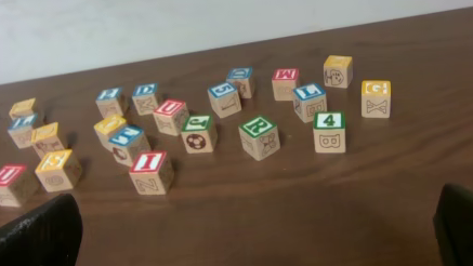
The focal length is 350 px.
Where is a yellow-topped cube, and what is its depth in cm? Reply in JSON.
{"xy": [339, 63], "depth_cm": 44.5}
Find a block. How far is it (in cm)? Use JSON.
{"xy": [260, 140], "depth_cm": 34.8}
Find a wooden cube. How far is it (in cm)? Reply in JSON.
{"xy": [57, 171], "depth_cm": 35.5}
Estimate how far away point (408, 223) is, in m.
0.270
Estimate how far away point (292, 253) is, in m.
0.266
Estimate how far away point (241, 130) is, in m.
0.362
